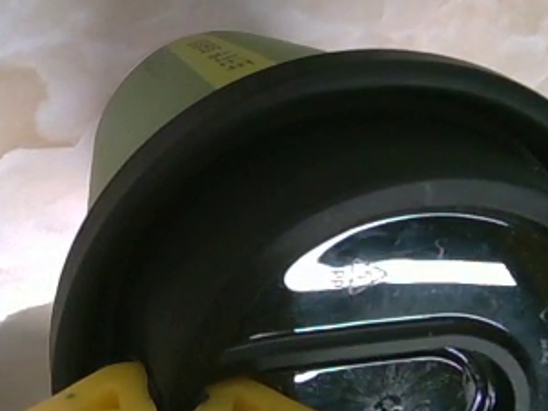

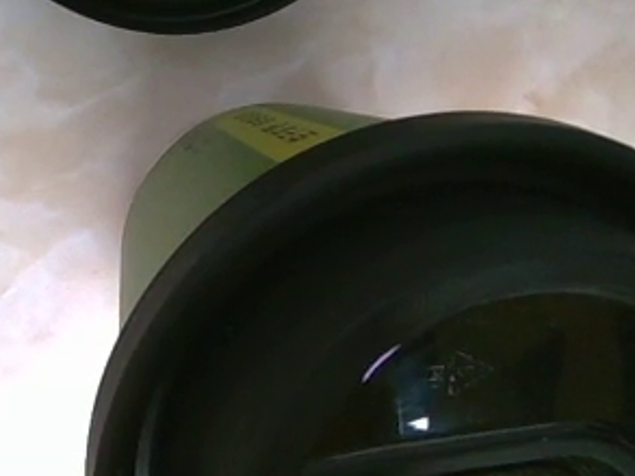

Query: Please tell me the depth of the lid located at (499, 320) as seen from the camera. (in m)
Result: 0.092 metres
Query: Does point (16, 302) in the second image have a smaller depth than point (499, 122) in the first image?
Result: no
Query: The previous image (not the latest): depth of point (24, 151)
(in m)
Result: 0.188 metres
